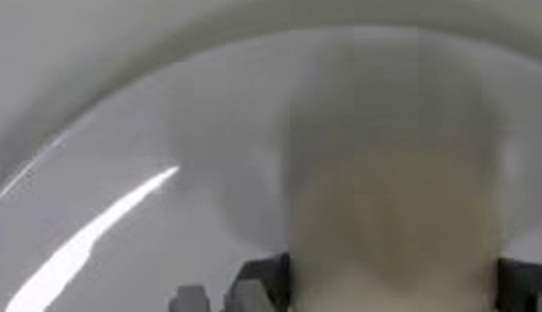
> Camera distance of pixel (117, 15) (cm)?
24.8 cm
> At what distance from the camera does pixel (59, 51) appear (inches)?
9.8 in
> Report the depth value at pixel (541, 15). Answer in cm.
23.6 cm
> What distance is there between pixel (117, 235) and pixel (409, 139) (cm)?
10.8 cm
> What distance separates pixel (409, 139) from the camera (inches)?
9.0 in
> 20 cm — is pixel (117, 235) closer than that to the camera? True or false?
false
